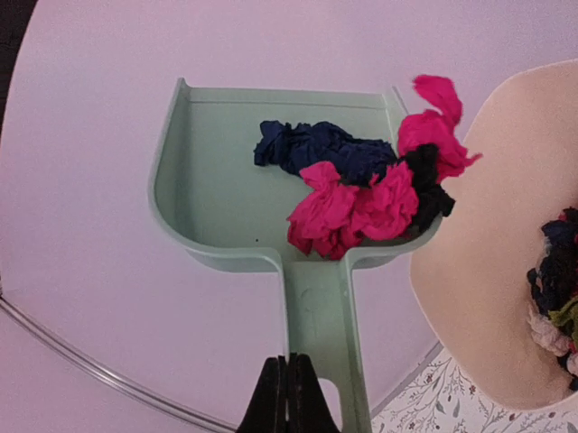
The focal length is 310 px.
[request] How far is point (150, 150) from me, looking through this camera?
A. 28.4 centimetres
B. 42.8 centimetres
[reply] B. 42.8 centimetres
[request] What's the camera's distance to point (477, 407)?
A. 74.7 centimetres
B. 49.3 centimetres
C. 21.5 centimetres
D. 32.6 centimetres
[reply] D. 32.6 centimetres
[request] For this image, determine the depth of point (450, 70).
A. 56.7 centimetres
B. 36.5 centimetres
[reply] B. 36.5 centimetres
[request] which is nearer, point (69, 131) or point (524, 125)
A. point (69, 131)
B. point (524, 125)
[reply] B. point (524, 125)
